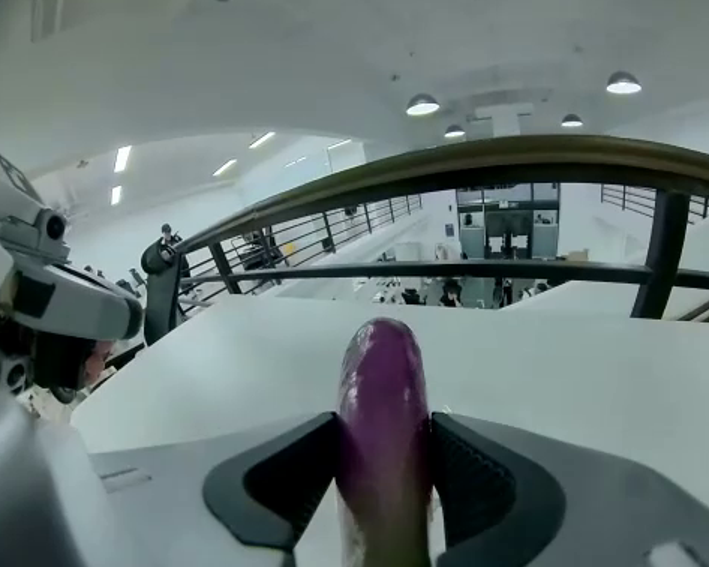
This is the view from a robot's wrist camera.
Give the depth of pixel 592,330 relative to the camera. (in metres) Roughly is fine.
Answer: around 0.23 metres
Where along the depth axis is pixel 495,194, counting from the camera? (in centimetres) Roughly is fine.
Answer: around 644 centimetres
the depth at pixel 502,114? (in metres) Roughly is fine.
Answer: around 4.58 metres
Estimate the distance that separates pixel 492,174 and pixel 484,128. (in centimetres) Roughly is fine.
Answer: around 714 centimetres
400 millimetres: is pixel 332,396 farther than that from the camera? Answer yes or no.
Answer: no
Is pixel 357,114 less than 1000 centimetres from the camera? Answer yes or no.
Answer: yes
